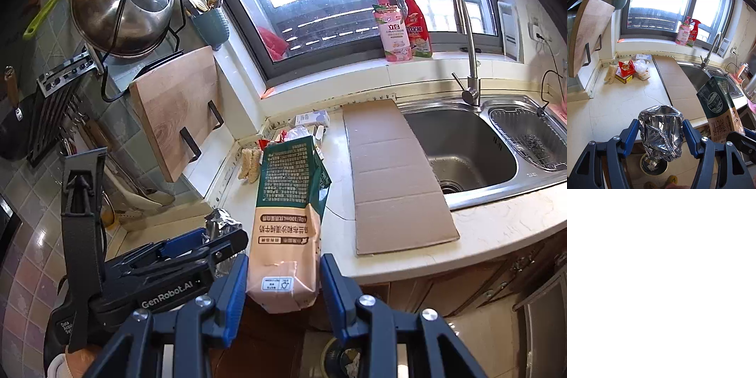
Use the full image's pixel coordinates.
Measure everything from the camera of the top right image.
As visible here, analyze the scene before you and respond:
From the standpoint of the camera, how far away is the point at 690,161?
0.804 metres

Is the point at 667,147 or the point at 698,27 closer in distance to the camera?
the point at 667,147

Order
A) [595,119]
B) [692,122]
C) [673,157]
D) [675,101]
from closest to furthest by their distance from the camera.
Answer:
[673,157]
[595,119]
[692,122]
[675,101]

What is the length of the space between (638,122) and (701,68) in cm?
74.7

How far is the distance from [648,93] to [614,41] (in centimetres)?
42.9

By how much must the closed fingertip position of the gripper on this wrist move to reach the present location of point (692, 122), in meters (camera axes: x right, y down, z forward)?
(0.121, 0.064, 0.187)

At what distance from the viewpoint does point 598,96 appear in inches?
12.15

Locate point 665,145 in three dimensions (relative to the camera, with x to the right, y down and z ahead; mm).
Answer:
(5, 59, 92)

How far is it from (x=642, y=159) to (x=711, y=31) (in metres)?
1.468

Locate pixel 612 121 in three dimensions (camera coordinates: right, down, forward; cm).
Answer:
(-16.4, 9.0, 25.7)

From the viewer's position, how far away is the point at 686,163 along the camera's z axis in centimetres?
78.3

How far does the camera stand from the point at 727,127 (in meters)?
0.089

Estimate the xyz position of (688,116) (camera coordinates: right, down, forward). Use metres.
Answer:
(0.105, 0.082, 0.324)

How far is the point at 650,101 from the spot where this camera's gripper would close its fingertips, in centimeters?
22.1

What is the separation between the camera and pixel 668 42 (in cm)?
62.1

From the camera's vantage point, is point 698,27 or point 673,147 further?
point 698,27

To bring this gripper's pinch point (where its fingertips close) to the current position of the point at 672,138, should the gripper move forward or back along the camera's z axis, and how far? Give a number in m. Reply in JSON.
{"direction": "back", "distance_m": 0.033}

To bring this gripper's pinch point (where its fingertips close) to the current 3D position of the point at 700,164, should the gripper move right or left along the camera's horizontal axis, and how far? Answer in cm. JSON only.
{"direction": "right", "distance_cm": 3.4}

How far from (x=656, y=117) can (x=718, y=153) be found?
8.1 centimetres

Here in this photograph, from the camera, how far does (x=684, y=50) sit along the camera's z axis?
0.670 meters

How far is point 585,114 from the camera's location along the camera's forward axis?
0.242 m

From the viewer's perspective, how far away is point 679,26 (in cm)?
64.3

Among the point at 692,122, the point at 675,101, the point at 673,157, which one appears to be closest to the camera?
the point at 673,157

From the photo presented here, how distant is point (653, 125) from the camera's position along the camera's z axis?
0.105 meters

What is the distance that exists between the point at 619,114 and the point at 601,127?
82mm

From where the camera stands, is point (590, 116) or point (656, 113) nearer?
point (656, 113)

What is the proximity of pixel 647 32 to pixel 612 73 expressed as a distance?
50.1 centimetres
